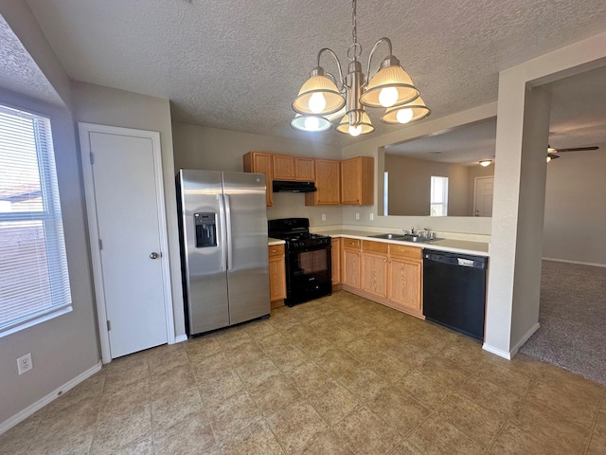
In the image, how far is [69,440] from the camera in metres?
1.58

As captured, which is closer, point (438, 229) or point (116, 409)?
point (116, 409)

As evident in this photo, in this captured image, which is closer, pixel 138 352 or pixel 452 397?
pixel 452 397

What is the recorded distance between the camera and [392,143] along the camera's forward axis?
3.95 meters

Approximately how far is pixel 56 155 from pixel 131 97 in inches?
33.3

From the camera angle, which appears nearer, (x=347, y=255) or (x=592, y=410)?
(x=592, y=410)

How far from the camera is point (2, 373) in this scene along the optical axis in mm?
1650

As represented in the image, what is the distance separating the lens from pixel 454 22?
1569mm

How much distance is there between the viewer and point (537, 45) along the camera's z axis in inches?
71.2

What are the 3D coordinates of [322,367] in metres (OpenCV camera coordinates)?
(0.17, 1.24, 2.20)

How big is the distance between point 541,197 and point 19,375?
462 cm

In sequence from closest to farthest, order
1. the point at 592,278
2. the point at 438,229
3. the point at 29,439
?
1. the point at 29,439
2. the point at 438,229
3. the point at 592,278

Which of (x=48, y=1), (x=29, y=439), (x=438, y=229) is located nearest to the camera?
(x=48, y=1)

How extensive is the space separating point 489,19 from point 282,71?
1.44 meters

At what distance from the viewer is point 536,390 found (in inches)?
73.4

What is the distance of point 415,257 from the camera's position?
9.95 feet

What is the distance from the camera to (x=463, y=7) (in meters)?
1.45

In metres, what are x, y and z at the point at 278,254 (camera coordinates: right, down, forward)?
(-0.34, 0.38, 3.46)

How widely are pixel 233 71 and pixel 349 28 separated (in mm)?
1014

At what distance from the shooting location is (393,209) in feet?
19.4

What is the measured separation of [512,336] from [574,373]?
1.41ft

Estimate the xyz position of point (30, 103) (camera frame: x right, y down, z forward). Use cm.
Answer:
(-201, -91, 183)

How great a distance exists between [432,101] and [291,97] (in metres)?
1.58
